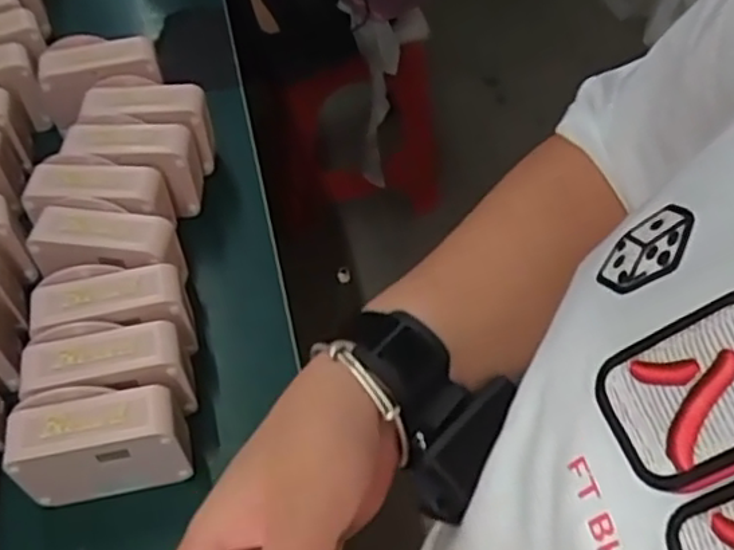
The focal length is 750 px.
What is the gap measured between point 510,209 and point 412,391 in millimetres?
114

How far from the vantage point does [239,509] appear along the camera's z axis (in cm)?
29.7

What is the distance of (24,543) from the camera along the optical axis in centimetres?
60.3

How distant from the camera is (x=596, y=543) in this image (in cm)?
21.6

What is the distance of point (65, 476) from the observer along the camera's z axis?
571 mm

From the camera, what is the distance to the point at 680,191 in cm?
23.9

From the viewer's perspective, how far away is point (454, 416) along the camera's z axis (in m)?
0.33

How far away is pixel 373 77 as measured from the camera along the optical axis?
1289 millimetres

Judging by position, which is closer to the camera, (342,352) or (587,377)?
(587,377)

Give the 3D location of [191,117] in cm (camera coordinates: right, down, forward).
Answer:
(-17.6, -15.8, 74.5)

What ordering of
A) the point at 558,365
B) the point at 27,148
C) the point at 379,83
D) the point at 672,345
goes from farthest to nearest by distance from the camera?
the point at 379,83 > the point at 27,148 > the point at 558,365 > the point at 672,345

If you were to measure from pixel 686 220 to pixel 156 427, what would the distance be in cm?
43.8

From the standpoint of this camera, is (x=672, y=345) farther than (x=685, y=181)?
No

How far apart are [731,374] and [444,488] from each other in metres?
0.15

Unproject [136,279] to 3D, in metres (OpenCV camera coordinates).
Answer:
(-0.193, 0.004, 0.624)

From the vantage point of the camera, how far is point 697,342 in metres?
0.20

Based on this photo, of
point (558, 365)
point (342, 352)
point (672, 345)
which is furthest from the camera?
point (342, 352)

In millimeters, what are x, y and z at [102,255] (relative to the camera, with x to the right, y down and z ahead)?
(-232, -17, 653)

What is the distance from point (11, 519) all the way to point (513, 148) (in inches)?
65.35

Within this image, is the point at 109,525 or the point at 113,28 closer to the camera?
the point at 109,525

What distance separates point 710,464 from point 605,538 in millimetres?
36

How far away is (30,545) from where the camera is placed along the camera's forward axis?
1.980 feet

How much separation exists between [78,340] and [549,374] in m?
0.46
